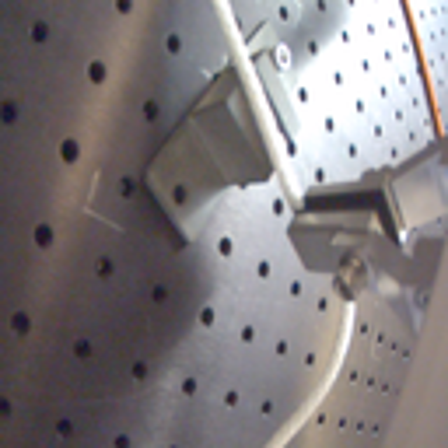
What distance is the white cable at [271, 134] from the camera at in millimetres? 131
